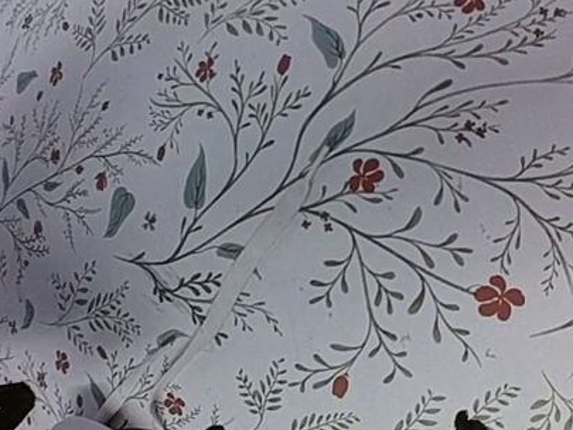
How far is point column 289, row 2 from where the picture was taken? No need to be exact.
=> 22 cm
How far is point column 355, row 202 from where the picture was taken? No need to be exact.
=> 21 cm
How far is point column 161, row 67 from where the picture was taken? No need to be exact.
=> 26 cm
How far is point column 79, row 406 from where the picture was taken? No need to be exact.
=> 29 cm
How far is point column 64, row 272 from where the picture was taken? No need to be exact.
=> 30 cm
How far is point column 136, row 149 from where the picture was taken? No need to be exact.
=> 27 cm
